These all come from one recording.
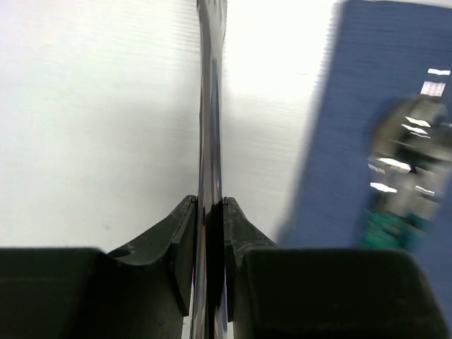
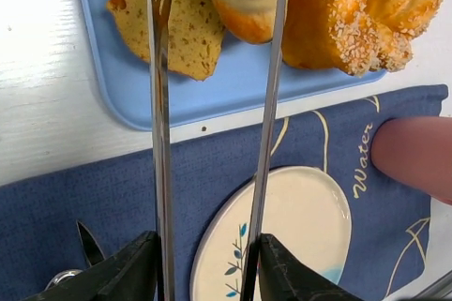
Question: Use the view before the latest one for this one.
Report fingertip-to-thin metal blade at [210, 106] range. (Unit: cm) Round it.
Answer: 10 cm

